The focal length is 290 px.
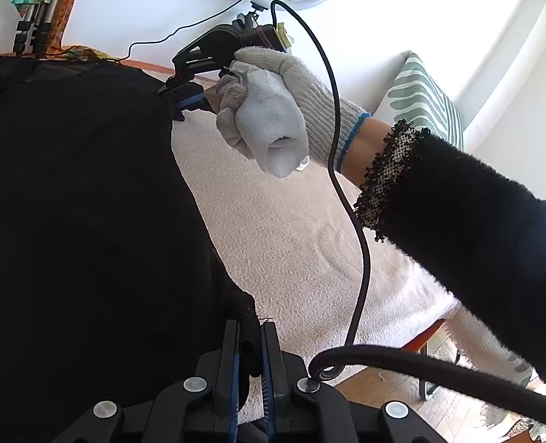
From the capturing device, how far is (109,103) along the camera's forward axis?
0.28 m

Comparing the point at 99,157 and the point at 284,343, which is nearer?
the point at 284,343

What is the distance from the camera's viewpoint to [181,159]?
28.1 centimetres

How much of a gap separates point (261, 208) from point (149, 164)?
0.381ft

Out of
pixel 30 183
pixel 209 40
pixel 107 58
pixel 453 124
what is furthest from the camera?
pixel 453 124

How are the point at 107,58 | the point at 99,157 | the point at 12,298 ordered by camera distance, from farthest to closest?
1. the point at 107,58
2. the point at 99,157
3. the point at 12,298

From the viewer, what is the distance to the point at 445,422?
0.74m

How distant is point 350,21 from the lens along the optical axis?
2.143 ft

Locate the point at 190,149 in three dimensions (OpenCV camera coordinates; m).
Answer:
(-0.090, -0.081, 0.304)

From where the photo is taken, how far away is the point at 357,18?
65.2 centimetres

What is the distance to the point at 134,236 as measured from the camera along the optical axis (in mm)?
171

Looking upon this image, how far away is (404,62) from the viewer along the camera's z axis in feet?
2.75

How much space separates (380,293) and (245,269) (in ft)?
0.53

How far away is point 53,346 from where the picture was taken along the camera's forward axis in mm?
102

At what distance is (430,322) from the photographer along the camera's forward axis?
0.36 m

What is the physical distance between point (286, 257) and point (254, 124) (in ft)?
0.38

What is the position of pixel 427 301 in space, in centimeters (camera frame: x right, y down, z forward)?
(21.9, 10.4, 35.2)

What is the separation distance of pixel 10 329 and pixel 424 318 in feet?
1.36

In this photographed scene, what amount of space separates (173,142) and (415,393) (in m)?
1.04

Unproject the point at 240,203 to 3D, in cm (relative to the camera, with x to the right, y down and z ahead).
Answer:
(-3.0, -1.7, 27.3)

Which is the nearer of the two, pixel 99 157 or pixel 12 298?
pixel 12 298

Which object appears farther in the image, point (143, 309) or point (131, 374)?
point (143, 309)

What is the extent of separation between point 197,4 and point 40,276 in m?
0.62
